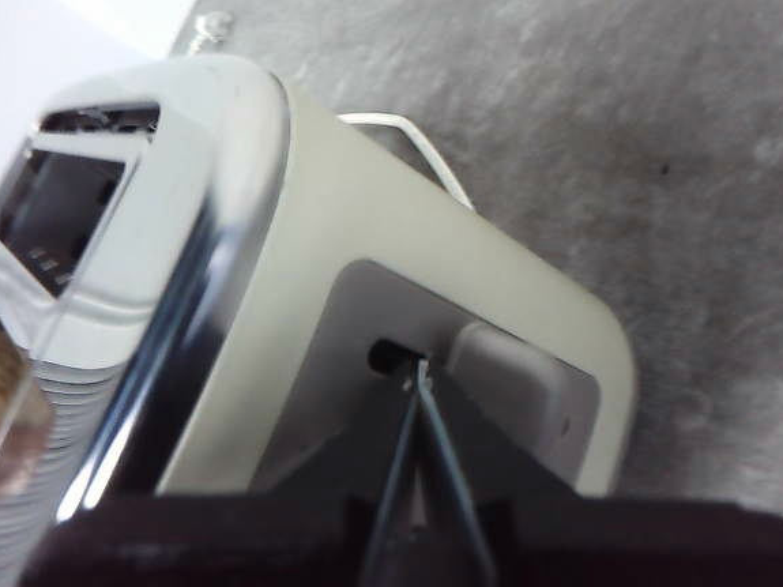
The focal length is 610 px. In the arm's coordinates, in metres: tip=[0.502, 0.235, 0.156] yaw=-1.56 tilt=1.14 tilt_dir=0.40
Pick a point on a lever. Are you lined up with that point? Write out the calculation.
Lever: at (380, 357)
Spot straight below the gripper: (668, 532)
Gap right in the picture ≈ -0.008 m
Gap up in the picture ≈ 0.011 m
Picture right, in the arm's axes = (cos(yaw), sin(yaw)) = (cos(-1.56), sin(-1.56)) = (0.011, -1.000)
Picture up, in the arm's axes = (-sin(yaw), cos(yaw)) = (1.000, 0.011)
Move = gap right · picture right + gap up · picture up = -0.008 · (0.011, -1.000) + 0.011 · (1.000, 0.011) = (0.011, 0.008) m
New position = tip + move = (0.502, 0.235) + (0.011, 0.008) = (0.513, 0.243) m
Distance to move = √(0.011² + 0.008²) = 0.014 m
Lined up (within 0.02 m)? 0.014 < 0.02, so yes
